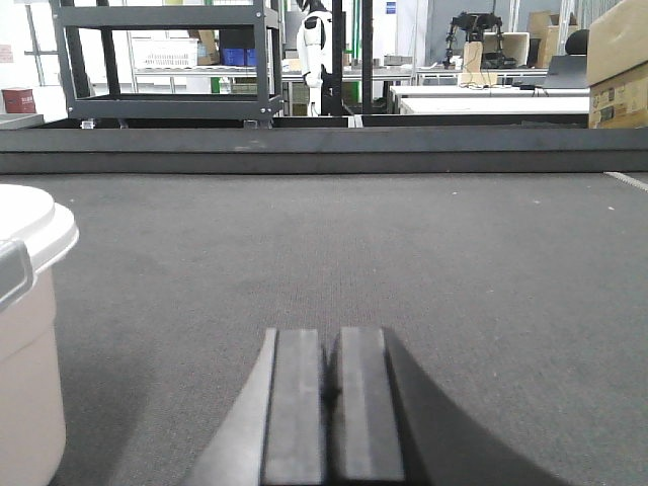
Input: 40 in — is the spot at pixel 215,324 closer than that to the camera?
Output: Yes.
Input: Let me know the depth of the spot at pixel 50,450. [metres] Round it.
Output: 0.26 m.
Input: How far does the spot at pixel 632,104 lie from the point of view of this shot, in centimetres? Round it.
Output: 97 cm.
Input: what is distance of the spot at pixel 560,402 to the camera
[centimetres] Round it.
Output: 33 cm.
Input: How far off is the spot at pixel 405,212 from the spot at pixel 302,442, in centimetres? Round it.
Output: 65 cm.
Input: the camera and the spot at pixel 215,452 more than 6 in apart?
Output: No.
